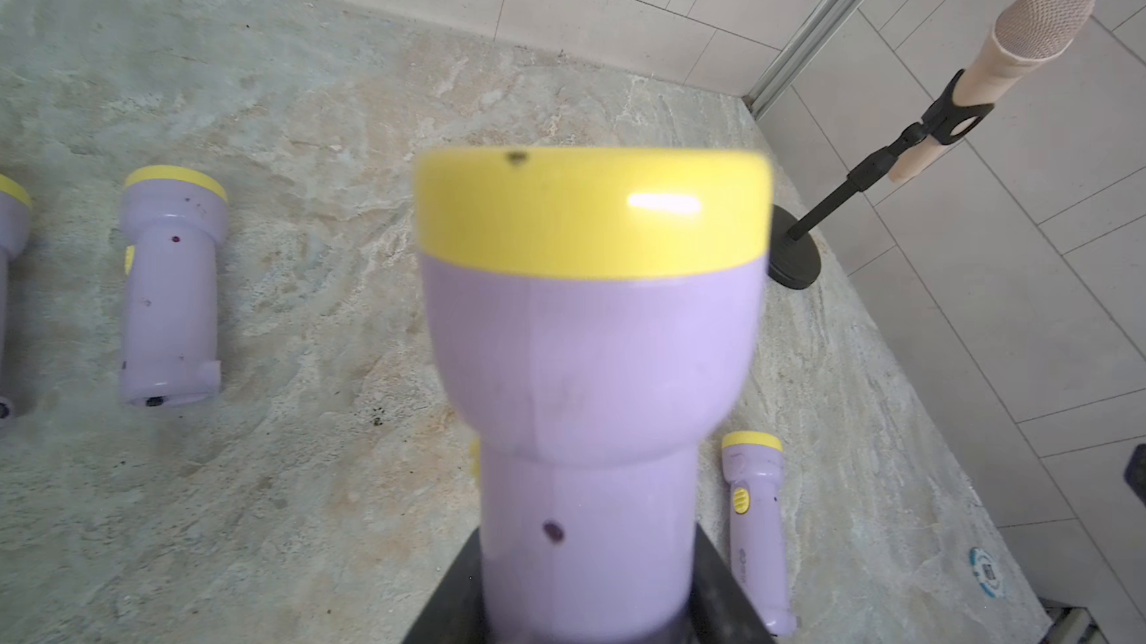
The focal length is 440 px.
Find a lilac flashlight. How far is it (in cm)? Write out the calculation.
Position in the image: (172, 199)
Endpoints: (173, 166), (173, 404)
Span in the image = 404 - 166 = 238 px
True span: about 12.5 cm
Depth = focal length * true span / span in the image = 440 * 12.5 / 238 = 23.1 cm
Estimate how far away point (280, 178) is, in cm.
31.7
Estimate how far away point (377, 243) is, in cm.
32.4
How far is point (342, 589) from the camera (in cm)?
22.6
